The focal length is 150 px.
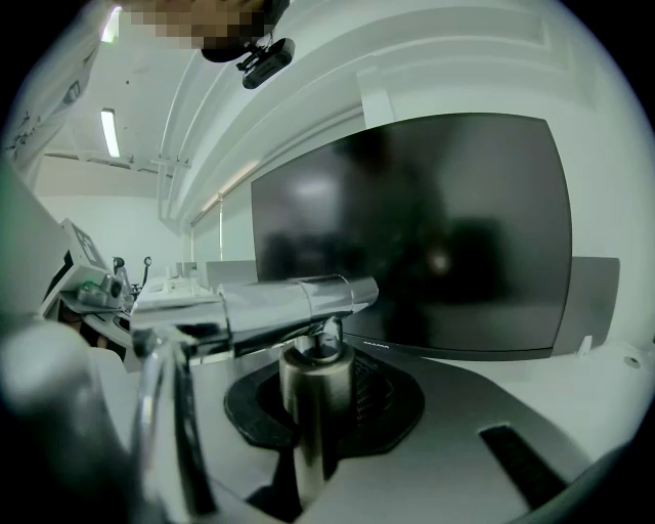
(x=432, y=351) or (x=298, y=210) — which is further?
(x=298, y=210)

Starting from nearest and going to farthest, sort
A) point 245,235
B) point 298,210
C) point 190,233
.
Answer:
point 298,210 < point 245,235 < point 190,233

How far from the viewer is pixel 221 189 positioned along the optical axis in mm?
1387

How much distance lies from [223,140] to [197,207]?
145.7 cm

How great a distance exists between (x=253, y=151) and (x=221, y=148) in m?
0.393

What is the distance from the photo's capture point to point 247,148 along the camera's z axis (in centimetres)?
88.9

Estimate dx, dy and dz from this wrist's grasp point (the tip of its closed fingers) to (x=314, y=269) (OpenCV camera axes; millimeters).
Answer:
(-18, -39, 170)

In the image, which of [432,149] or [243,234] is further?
[243,234]

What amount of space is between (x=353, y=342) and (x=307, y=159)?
13.55 inches

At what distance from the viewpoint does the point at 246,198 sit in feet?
3.812

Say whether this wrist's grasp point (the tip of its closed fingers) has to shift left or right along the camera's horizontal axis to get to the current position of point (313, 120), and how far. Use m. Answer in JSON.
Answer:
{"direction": "left", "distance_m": 0.077}

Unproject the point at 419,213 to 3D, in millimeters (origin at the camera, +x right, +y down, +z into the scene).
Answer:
(118, -63, 180)

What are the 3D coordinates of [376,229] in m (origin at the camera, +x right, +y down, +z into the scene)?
(0.068, -0.046, 0.212)

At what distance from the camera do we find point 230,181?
49.37 inches

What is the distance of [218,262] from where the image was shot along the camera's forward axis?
2.840 ft

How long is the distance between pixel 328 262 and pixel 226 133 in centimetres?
137.8

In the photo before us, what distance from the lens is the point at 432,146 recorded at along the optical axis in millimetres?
155

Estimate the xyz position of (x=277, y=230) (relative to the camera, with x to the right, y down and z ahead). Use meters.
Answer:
(-0.107, -0.066, 0.315)

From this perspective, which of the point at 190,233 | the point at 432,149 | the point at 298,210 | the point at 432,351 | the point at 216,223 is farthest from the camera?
the point at 190,233

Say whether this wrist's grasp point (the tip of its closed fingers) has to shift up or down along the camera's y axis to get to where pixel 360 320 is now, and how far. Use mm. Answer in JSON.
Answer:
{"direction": "down", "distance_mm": 44}

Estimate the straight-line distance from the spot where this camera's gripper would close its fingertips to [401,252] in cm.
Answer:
15.5

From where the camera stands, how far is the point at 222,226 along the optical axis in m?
1.470

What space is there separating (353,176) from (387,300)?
19.4cm

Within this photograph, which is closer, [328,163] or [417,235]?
[417,235]

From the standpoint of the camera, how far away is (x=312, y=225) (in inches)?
10.50

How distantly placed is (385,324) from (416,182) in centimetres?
21.0

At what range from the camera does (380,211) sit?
0.675 feet
